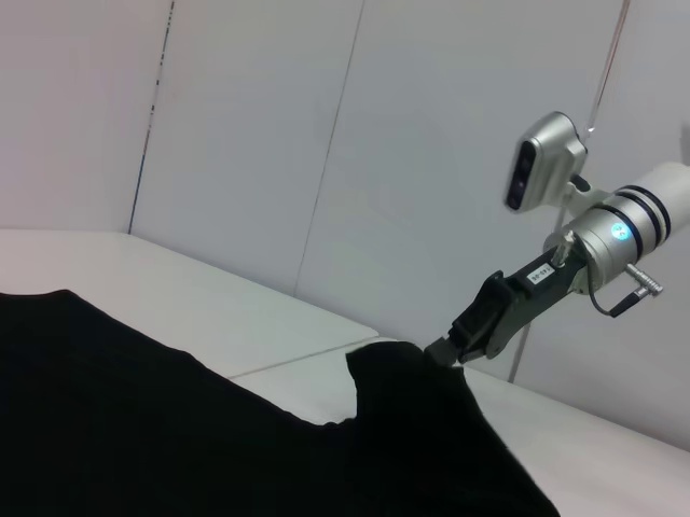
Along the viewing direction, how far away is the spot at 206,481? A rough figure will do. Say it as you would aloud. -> Four hundred sixty-three millimetres.
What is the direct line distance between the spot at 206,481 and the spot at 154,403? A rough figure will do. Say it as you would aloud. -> One hundred twenty millimetres.
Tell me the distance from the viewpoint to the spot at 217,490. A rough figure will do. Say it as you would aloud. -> Four hundred fifty-five millimetres.
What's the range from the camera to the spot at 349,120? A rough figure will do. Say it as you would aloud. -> Nine hundred ninety-six millimetres.
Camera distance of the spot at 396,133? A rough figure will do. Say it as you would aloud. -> Nine hundred sixty millimetres.
